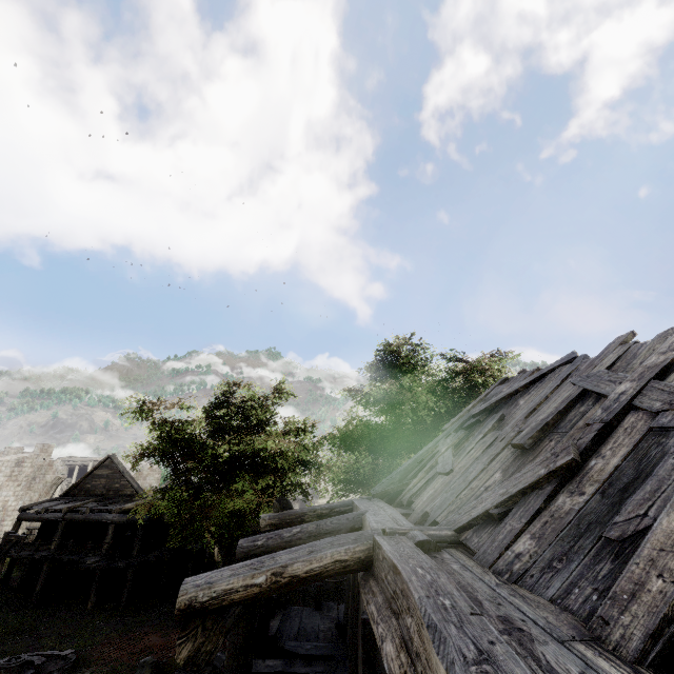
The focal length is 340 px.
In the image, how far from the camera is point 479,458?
5934mm

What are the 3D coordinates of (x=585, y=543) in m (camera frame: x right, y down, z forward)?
(2.00, 1.67, 2.71)

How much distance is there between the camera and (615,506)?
2.81m

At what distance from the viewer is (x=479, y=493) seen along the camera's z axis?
4.82 metres

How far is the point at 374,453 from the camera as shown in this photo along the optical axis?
1620 cm

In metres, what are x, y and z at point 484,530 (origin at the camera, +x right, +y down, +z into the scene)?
(1.73, 2.26, 3.94)

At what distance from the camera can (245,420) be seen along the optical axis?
16375mm

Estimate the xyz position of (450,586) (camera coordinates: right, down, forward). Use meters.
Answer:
(0.89, 1.95, 2.64)

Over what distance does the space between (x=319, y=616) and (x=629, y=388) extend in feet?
32.8

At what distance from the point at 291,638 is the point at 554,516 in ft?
25.9

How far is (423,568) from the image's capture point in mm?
3002

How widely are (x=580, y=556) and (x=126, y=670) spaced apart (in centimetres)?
1775

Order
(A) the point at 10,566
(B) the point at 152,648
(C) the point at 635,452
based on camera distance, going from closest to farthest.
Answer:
(C) the point at 635,452 → (B) the point at 152,648 → (A) the point at 10,566

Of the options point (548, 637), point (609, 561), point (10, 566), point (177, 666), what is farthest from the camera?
point (10, 566)

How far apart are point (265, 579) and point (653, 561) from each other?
370 centimetres

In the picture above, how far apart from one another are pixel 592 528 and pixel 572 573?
1.47ft

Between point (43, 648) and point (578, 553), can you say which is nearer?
point (578, 553)

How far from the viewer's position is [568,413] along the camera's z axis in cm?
487

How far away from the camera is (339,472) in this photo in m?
12.2

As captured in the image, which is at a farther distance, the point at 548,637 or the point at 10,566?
the point at 10,566

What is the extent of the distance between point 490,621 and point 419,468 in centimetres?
620

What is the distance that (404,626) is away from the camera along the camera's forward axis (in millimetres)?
2633

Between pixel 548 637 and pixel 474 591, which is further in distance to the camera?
pixel 474 591
